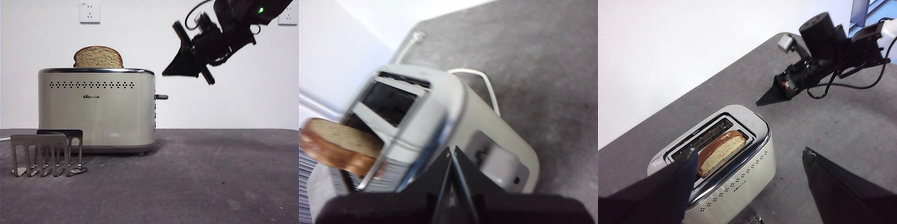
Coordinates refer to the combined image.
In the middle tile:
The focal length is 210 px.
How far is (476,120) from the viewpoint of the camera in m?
0.17

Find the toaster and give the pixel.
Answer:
(439, 126)

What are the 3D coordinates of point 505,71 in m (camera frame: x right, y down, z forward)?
(0.102, -0.076, 0.405)

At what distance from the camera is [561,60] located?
334 millimetres

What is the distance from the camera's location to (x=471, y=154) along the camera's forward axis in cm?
16.5

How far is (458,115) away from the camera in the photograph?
15.4cm

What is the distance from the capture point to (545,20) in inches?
15.93

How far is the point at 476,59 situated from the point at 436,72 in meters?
0.32

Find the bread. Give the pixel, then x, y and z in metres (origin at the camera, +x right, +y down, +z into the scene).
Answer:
(338,145), at (-0.100, 0.031, 0.187)

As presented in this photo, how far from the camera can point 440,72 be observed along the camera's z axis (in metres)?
0.19

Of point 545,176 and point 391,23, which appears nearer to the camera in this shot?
point 545,176

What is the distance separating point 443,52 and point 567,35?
13.82 inches

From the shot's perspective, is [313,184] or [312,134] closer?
[312,134]

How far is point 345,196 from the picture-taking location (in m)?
0.06

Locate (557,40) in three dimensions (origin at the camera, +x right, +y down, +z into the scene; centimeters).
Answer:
(17.9, -12.0, 35.8)

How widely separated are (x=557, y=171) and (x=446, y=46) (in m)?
0.48

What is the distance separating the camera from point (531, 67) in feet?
1.21

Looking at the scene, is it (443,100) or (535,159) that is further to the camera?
(535,159)

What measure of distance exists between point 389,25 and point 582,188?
92.5cm
